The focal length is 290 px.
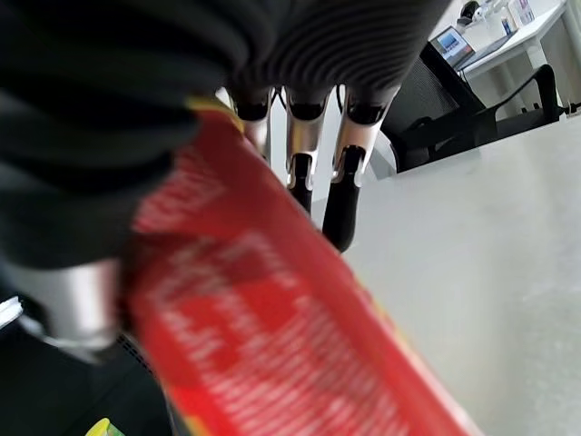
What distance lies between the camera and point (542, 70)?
2.643 ft

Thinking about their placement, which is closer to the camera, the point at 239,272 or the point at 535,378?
the point at 239,272

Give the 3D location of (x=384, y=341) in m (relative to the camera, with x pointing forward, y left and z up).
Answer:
(0.070, -0.026, -0.027)

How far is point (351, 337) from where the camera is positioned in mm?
69

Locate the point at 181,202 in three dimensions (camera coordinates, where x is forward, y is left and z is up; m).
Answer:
(0.072, 0.024, 0.008)

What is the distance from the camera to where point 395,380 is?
6.7 cm

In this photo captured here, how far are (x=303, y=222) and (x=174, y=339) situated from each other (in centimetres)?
4.3

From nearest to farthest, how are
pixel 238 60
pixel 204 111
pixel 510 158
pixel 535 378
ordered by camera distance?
pixel 238 60
pixel 204 111
pixel 535 378
pixel 510 158

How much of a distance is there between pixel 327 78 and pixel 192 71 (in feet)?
0.142

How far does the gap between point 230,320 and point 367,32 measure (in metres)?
0.072

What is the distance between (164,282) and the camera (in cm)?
6.8

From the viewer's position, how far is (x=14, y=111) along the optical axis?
4.2 cm

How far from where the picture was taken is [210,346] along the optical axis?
6.6cm

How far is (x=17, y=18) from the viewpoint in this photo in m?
0.037

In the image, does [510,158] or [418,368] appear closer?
[418,368]

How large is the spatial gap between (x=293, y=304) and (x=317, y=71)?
0.199 feet

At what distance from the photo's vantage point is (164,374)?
0.222 feet

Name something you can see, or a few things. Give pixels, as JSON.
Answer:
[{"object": "red can", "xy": [300, 354]}]
